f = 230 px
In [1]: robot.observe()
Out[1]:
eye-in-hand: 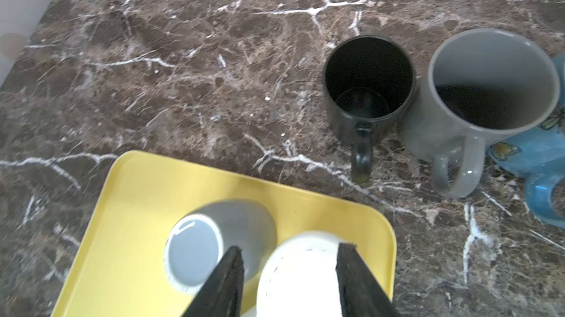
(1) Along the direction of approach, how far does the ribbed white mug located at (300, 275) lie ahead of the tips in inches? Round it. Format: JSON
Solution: {"answer_in": 2}
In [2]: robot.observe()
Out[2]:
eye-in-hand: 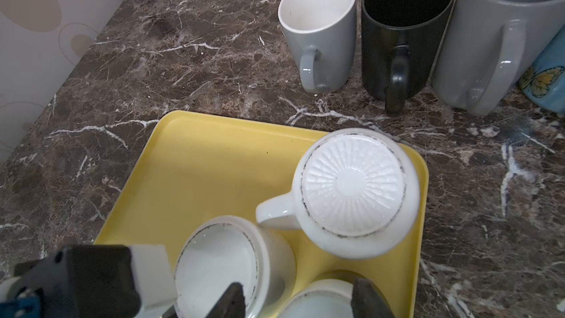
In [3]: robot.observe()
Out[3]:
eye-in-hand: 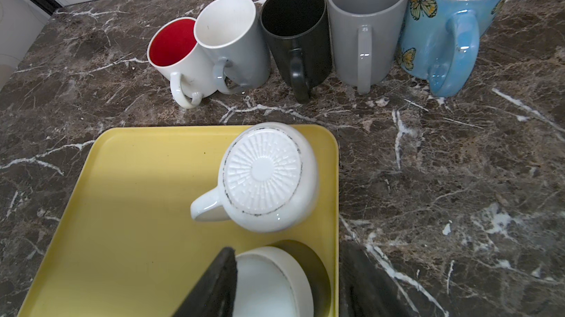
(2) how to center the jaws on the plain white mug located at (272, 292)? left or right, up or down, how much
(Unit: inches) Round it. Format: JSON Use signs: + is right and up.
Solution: {"right_in": 0, "up_in": -3}
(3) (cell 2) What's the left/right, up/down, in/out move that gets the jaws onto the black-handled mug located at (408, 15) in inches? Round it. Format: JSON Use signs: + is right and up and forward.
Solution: {"right_in": 5, "up_in": 4, "forward_in": 9}
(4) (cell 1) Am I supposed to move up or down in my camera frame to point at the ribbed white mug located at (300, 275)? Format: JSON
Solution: {"answer": "down"}
